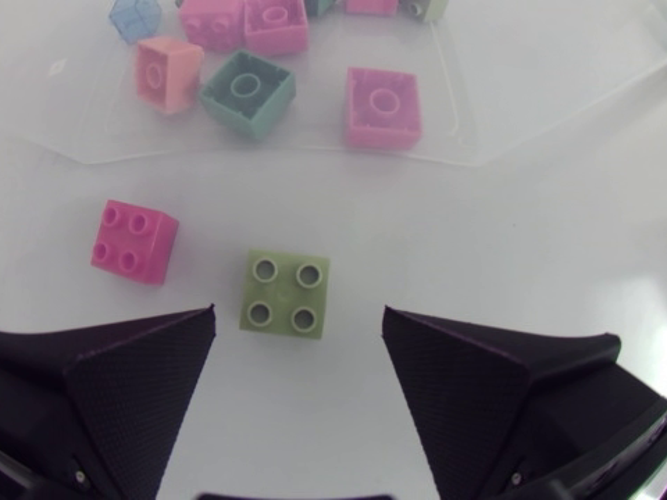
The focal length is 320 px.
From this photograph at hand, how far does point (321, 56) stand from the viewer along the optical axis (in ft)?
0.496

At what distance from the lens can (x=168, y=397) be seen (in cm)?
7.0

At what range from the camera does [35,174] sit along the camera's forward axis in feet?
0.422

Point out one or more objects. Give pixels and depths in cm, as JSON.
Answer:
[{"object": "green brick", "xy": [285, 293], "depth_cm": 11.4}, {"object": "pink brick", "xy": [132, 239], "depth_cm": 11.2}]

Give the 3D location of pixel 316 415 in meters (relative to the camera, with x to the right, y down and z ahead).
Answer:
(-0.006, 0.074, 0.127)

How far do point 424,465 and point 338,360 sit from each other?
2.97 inches

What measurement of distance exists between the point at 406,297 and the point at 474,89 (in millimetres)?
128

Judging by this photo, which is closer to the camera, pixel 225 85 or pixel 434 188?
pixel 225 85

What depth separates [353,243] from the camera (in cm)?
13.9

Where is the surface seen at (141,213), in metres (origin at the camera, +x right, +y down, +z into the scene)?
(-0.078, -0.014, 0.111)

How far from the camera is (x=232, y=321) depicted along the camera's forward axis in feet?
0.426

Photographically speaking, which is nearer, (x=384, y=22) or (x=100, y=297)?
(x=100, y=297)

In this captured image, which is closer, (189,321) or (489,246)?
(189,321)

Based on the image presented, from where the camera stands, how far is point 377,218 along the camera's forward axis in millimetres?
141

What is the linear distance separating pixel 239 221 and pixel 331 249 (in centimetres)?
4.3

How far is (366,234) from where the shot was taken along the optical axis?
0.140m

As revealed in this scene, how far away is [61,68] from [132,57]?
0.250 ft

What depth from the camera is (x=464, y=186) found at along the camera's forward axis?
5.79 inches
